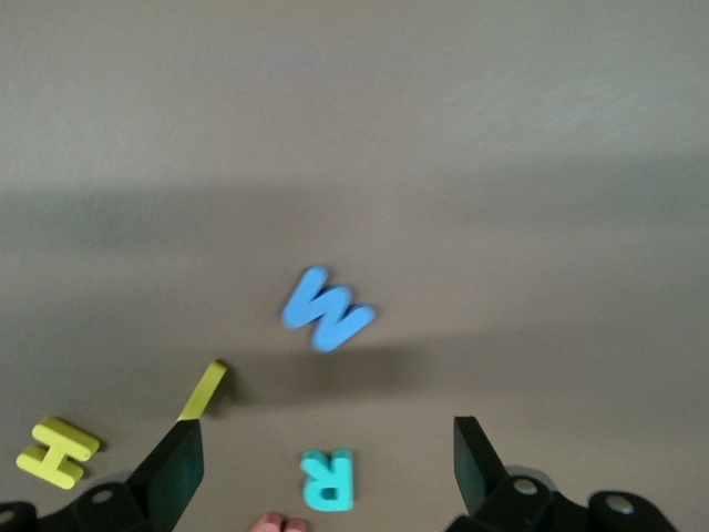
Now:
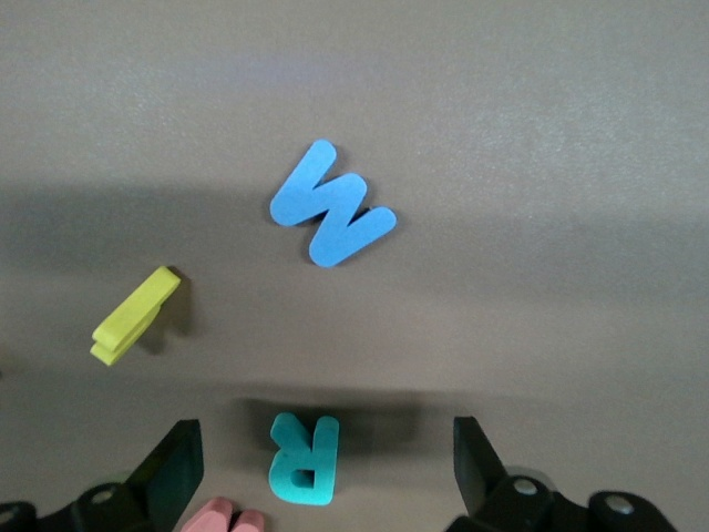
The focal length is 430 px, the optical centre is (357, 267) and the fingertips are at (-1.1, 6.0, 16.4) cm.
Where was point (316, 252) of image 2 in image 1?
[318, 342]
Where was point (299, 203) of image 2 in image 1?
[301, 313]
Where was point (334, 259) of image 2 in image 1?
[331, 346]
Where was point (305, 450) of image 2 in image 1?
[328, 474]
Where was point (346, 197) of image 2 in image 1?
[334, 305]
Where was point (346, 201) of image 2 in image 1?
[335, 307]
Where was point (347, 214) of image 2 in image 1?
[336, 315]
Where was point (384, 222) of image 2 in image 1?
[366, 316]
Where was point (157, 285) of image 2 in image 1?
[213, 375]
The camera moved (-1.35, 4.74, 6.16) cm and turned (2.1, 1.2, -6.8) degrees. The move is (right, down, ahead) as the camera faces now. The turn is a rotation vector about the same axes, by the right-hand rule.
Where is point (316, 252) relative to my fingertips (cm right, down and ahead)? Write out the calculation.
Match in image 1: (318, 342)
Lens distortion: small
Corrected for the turn = (318, 342) rotated by (-2.1, -1.2, 6.8) degrees = (299, 353)
Shift in y = 353 - 252 = 101 px
Pixels from centre = 353 - 267 = 86 px
Depth = (focal length × move down - pixels from centre × move ahead) / shift = (430 × 4.74 - 86 × 6.16) / 101 = (2038.2 - 529.76) / 101 = 1508.44 / 101 = 14.9 cm
Right of the camera = (x - centre x) × depth / focal length = (316 - 357) × 14.9 / 430 = -1.4 cm
Down from the camera = (y - centre y) × depth / focal length = (252 - 267) × 14.9 / 430 = -0.5 cm
Offset = (right, down, depth) - fingertips = (-1.4, -0.5, 14.9) - (-1.1, 6.0, 16.4) = (-0.3, -6.5, -1.5) cm
Between the fingers? no
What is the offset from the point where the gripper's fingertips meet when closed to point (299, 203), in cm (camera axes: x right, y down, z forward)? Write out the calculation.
Match in image 1: (301, 313)
Lens distortion: small
Corrected for the turn = (301, 313) rotated by (-2.1, -1.2, 6.8) degrees = (286, 322)
Shift in y = 322 - 203 = 119 px
Pixels from centre = 322 - 267 = 55 px
Depth = (focal length × move down - pixels from centre × move ahead) / shift = (430 × 4.74 - 55 × 6.16) / 119 = (2038.2 - 338.8) / 119 = 1699.4 / 119 = 14.3 cm
Right of the camera = (x - centre x) × depth / focal length = (299 - 357) × 14.3 / 430 = -1.9 cm
Down from the camera = (y - centre y) × depth / focal length = (203 - 267) × 14.3 / 430 = -2.1 cm
Offset = (right, down, depth) - fingertips = (-1.9, -2.1, 14.3) - (-1.1, 6.0, 16.4) = (-0.8, -8.1, -2.1) cm
Between the fingers? no
